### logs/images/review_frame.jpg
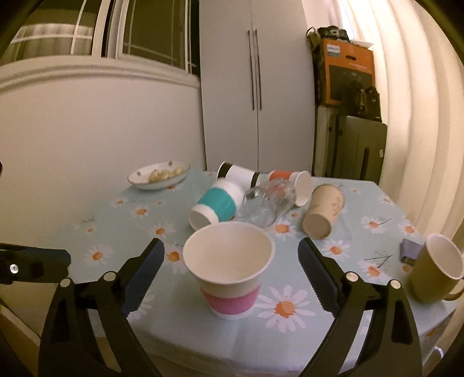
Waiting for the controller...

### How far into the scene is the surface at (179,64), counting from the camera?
1.140 m

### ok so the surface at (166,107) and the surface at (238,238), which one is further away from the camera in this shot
The surface at (166,107)

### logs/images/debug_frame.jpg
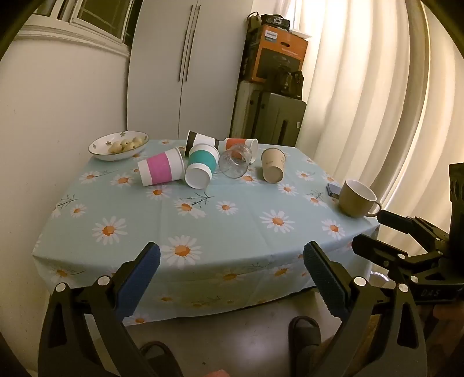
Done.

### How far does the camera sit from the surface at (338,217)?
0.373 m

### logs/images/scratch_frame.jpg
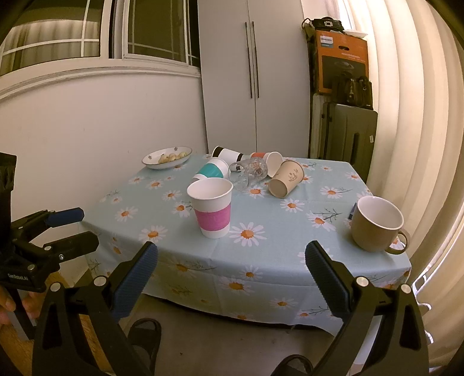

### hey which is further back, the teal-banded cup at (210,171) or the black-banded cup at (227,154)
The black-banded cup

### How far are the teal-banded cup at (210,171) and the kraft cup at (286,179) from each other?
0.182 m

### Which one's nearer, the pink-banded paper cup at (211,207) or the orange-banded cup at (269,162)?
The pink-banded paper cup

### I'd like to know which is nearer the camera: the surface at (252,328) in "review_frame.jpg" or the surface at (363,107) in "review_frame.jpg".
The surface at (252,328) in "review_frame.jpg"

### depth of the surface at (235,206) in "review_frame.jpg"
0.309 m

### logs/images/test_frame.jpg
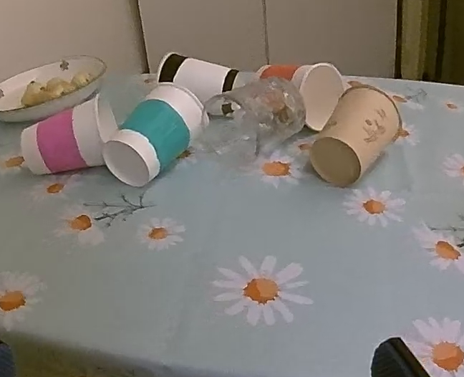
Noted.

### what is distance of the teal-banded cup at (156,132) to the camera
0.395 m

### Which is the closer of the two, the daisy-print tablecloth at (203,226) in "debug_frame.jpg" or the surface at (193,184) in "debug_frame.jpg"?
The daisy-print tablecloth at (203,226) in "debug_frame.jpg"

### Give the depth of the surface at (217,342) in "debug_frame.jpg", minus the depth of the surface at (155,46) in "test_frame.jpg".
-1.326 m

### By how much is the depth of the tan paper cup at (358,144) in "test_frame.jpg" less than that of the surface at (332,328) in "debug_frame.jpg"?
0.107 m

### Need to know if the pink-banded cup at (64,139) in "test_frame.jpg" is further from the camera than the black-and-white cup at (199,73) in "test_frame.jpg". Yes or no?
No

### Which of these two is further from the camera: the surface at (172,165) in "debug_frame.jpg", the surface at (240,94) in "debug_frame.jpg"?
The surface at (240,94) in "debug_frame.jpg"

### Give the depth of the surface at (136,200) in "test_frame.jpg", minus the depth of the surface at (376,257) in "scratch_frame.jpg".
0.166 m

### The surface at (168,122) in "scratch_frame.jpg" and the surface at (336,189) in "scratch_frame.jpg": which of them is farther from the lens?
The surface at (168,122) in "scratch_frame.jpg"

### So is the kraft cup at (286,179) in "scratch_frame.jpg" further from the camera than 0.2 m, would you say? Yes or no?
Yes

